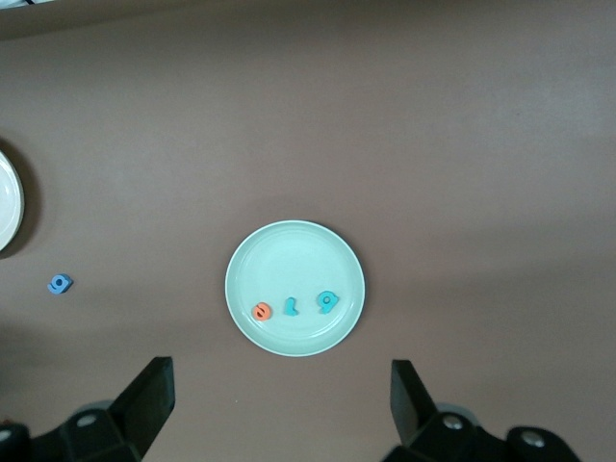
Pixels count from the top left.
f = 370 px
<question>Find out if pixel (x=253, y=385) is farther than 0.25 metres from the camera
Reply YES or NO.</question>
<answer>YES</answer>
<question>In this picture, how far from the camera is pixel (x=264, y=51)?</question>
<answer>0.513 metres</answer>
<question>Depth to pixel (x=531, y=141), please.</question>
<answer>0.502 metres</answer>
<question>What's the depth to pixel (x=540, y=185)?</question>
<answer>0.508 metres</answer>
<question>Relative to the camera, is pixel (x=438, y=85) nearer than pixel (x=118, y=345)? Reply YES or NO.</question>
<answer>YES</answer>
